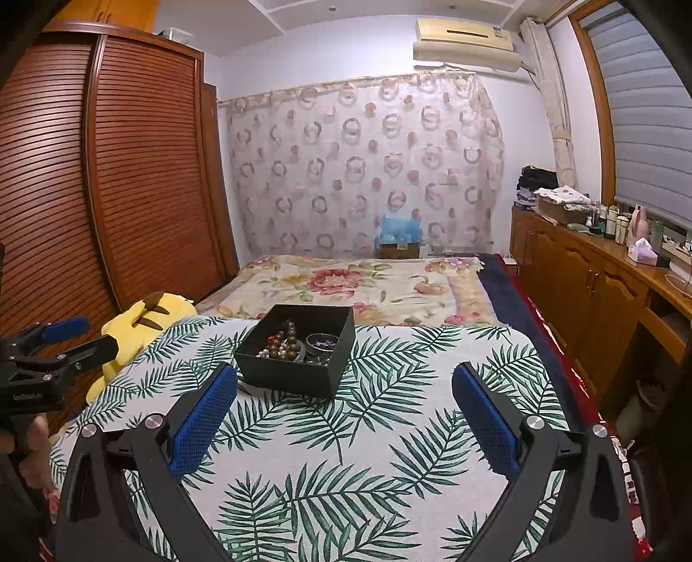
### Please report the distance between the lens and point (171, 370). (in metres)
0.36 meters.

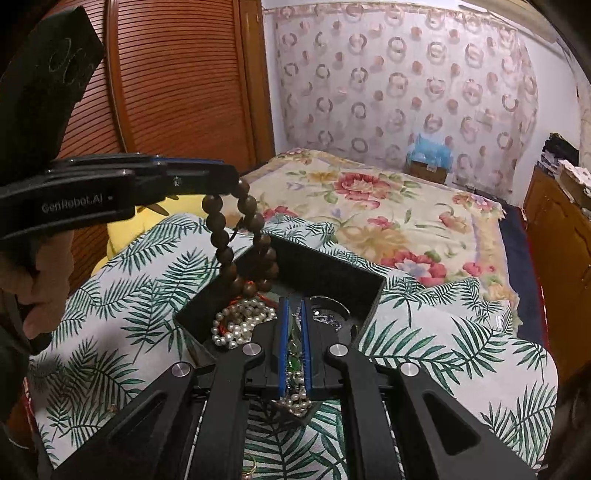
### Please report the distance between the lens and point (448, 340). (in metres)
0.17 meters.

